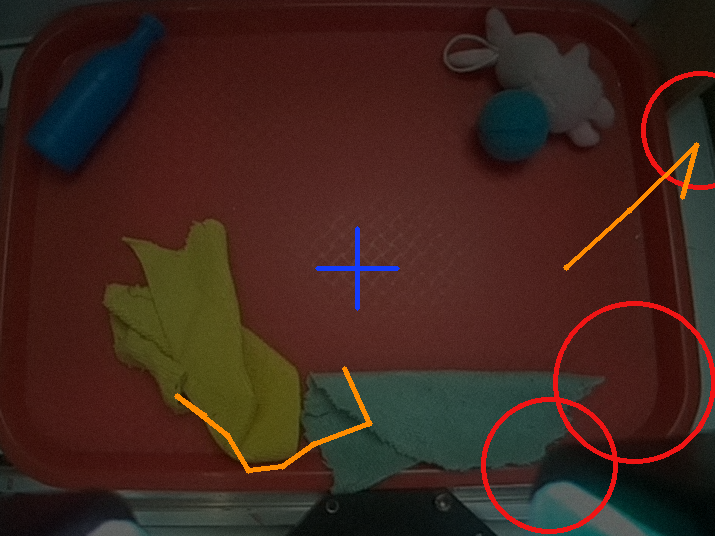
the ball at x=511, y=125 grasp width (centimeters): 4.0
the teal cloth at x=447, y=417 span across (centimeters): 5.4
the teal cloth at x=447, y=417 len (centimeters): 15.1
